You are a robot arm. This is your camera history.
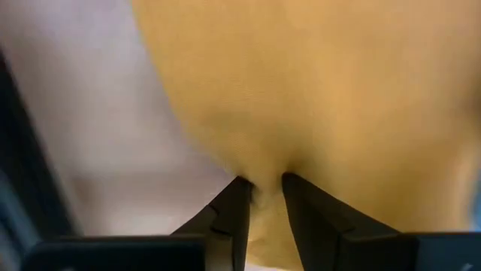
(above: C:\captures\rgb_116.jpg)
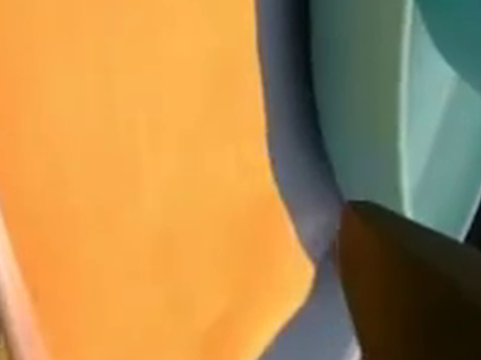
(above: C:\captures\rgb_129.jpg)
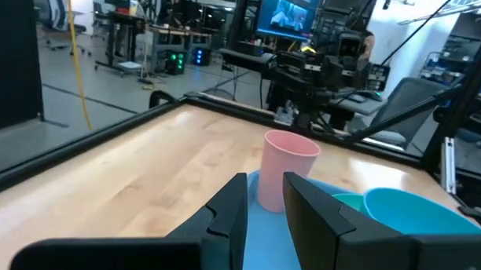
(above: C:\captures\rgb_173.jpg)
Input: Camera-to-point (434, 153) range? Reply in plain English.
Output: Relative to the camera, point (434, 153) sits at a depth of 27.2 inches.
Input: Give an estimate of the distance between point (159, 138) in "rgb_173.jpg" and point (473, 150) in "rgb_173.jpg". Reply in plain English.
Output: The segment joining point (159, 138) in "rgb_173.jpg" and point (473, 150) in "rgb_173.jpg" has a length of 177.0 inches.
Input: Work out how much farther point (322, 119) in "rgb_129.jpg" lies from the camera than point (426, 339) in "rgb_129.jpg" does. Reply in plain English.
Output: Compared with point (426, 339) in "rgb_129.jpg", point (322, 119) in "rgb_129.jpg" is farther from the lens by 5.1 inches.
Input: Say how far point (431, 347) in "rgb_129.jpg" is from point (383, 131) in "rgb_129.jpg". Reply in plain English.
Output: The distance of point (431, 347) in "rgb_129.jpg" from point (383, 131) in "rgb_129.jpg" is about 4.7 inches.
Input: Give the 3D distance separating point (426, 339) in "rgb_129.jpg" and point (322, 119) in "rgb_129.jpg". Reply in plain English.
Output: Taking depth into account, point (426, 339) in "rgb_129.jpg" and point (322, 119) in "rgb_129.jpg" are 5.3 inches apart.
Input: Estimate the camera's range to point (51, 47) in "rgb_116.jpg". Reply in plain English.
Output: Along the camera's viewing axis, point (51, 47) in "rgb_116.jpg" is 3.9 inches out.
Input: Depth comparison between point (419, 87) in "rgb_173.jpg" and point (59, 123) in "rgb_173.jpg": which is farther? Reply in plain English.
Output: Between point (419, 87) in "rgb_173.jpg" and point (59, 123) in "rgb_173.jpg", the one lying at greater depth is point (59, 123) in "rgb_173.jpg".
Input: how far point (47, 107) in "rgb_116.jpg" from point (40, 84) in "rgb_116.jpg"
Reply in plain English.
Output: A straight line from point (47, 107) in "rgb_116.jpg" to point (40, 84) in "rgb_116.jpg" would be 0.4 inches long.
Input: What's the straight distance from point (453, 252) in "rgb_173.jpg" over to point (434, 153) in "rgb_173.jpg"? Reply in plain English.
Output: Point (453, 252) in "rgb_173.jpg" and point (434, 153) in "rgb_173.jpg" sit about 32.6 inches from each other.
